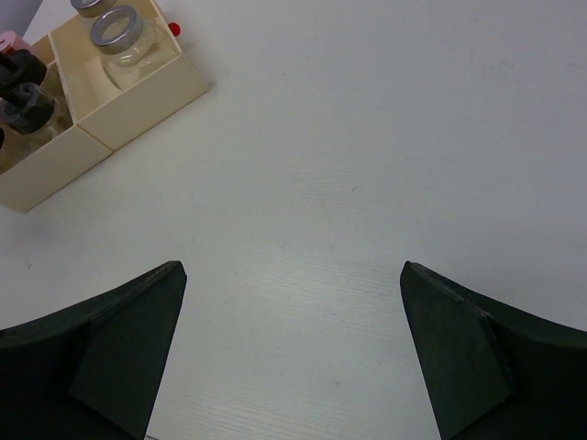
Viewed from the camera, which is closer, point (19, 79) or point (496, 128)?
point (496, 128)

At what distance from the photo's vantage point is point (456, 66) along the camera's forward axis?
16.37 inches

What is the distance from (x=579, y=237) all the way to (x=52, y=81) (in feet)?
2.116

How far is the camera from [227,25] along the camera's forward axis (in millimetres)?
554

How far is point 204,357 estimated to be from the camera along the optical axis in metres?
0.371

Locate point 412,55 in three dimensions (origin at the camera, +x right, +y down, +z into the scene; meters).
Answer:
(0.149, -0.200, 0.439)

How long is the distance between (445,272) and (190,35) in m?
0.514

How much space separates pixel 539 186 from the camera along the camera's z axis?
342mm

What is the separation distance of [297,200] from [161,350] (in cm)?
29.5

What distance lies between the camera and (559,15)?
1.327 feet

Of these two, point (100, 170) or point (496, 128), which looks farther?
point (100, 170)

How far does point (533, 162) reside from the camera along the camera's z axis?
0.351 metres

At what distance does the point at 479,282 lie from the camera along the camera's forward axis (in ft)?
1.068

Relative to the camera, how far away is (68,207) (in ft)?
1.659

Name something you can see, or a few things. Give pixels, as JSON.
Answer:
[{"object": "pink cap", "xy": [11, 41]}]

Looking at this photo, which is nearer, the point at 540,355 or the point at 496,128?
the point at 540,355

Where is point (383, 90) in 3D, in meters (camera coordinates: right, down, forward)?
(0.112, -0.154, 0.431)

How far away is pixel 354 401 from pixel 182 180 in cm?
32.4
